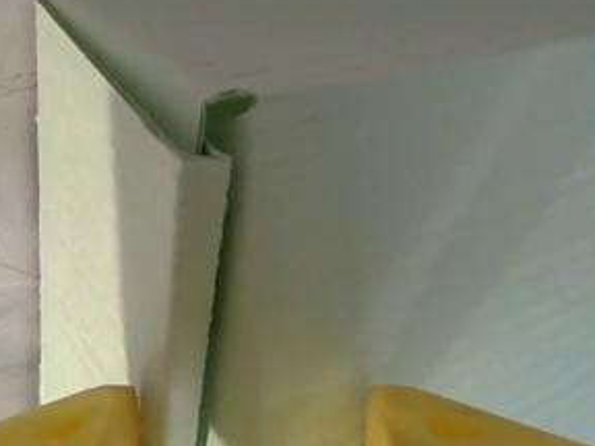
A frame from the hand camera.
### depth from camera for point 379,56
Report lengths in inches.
That's 3 inches.

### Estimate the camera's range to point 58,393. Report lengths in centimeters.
Maybe 12 centimeters.

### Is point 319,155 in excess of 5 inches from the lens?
No.

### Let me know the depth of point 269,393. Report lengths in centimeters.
Depth: 9 centimeters.

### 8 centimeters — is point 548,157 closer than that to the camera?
No.

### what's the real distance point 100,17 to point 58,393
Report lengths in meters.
Somewhere around 0.06 meters.

